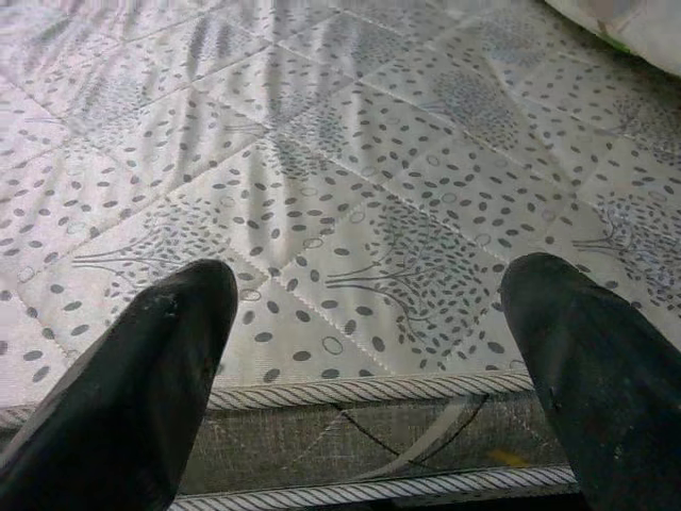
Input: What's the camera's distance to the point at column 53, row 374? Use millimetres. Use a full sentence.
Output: From where the picture was taken, the point at column 53, row 374 is about 206 mm away.
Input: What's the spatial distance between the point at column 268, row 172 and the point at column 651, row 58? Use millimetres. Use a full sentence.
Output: Measured in 3D, the distance from the point at column 268, row 172 to the point at column 651, row 58 is 289 mm.
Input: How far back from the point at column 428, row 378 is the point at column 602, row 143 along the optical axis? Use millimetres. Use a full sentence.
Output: Depth-wise, the point at column 602, row 143 exceeds the point at column 428, row 378 by 121 mm.
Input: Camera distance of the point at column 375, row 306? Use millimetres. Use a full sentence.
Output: The estimated depth of the point at column 375, row 306 from the camera is 230 mm.
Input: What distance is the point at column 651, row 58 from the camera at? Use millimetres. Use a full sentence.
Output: The distance from the camera to the point at column 651, row 58 is 313 mm.
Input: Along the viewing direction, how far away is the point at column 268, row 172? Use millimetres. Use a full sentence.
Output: The distance from the camera to the point at column 268, row 172 comes out to 294 mm.
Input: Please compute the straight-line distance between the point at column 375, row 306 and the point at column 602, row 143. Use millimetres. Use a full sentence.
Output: The Euclidean distance from the point at column 375, row 306 to the point at column 602, row 143 measures 236 mm.
